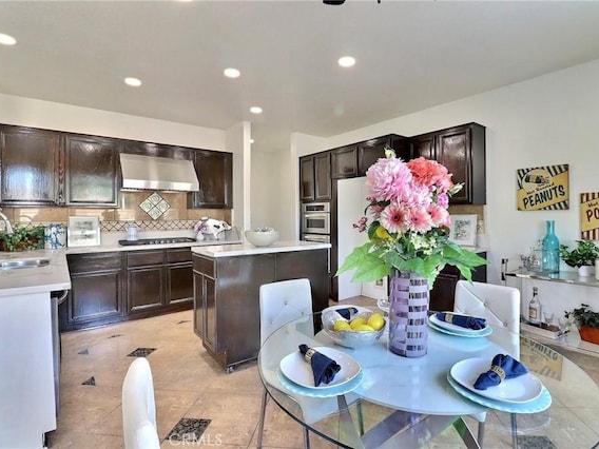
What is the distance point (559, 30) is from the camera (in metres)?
2.33

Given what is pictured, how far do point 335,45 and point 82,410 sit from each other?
3.22 m

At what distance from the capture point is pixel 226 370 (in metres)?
2.60

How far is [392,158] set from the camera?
42.7 inches

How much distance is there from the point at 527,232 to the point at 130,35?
4062 millimetres

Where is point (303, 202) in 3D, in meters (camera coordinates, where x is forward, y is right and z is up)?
(5.32, 0.07, 0.36)

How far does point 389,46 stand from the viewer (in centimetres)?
260

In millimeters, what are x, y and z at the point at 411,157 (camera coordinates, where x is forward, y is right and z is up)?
(4043, 1463, 869)

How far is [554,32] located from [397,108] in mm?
1829

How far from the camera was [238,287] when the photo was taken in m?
2.65

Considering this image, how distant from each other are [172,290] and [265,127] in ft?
9.09

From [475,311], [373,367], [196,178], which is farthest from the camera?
[196,178]

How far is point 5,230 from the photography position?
11.7 ft

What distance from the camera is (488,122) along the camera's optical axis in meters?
3.48

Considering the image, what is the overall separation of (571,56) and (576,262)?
184 cm

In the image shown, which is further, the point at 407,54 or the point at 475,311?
the point at 407,54

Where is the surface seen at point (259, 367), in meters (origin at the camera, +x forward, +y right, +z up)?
(1.27, -0.15, -0.57)

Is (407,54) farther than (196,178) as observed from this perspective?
No

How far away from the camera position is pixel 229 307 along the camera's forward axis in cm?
261

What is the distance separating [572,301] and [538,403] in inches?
109

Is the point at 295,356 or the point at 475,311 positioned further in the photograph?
the point at 475,311

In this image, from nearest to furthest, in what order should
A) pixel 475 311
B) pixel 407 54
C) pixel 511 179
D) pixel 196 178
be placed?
pixel 475 311, pixel 407 54, pixel 511 179, pixel 196 178

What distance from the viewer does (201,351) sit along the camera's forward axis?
301cm
